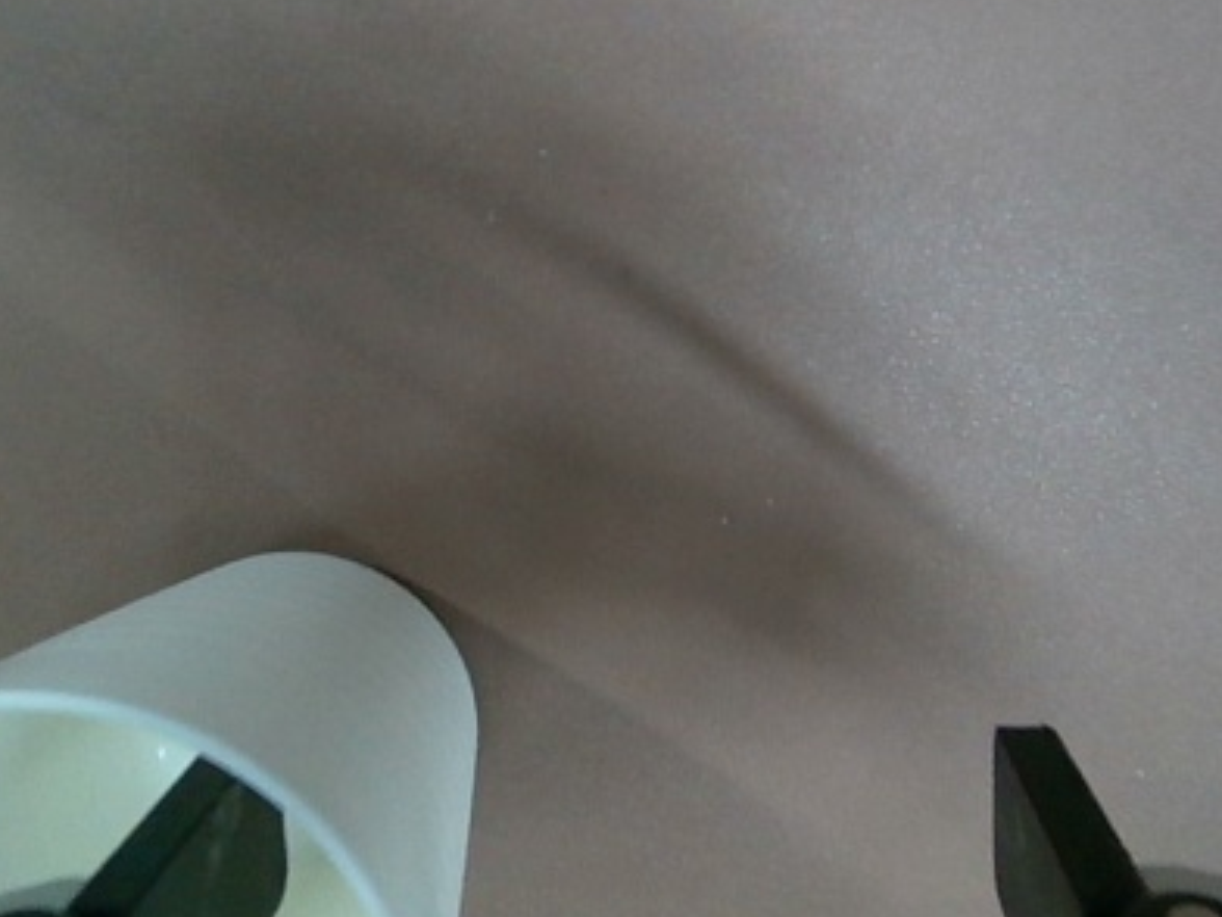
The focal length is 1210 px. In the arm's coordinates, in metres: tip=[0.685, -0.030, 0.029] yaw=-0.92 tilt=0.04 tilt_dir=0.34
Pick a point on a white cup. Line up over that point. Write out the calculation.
White cup: pixel (294, 672)
Going straight down, the gripper lands at: (643, 666)
Error right in the image ≈ -0.038 m
Error up in the image ≈ 0.019 m
Image right, in the arm's axes = (cos(yaw), sin(yaw)) = (cos(-0.92), sin(-0.92)) = (0.606, -0.796)
Image up, in the arm's axes = (-sin(yaw), cos(yaw)) = (0.796, 0.606)
Move = error right * image right + error up * image up = -0.038 * (0.606, -0.796) + 0.019 * (0.796, 0.606) = (-0.008, 0.042) m
Goal = tip + move = (0.685, -0.030) + (-0.008, 0.042) = (0.677, 0.012) m
Distance to move = sqrt((-0.008)^2 + 0.042^2) = 0.043 m
Already lined up (within 0.02 m)? 0.043 >= 0.02, so no
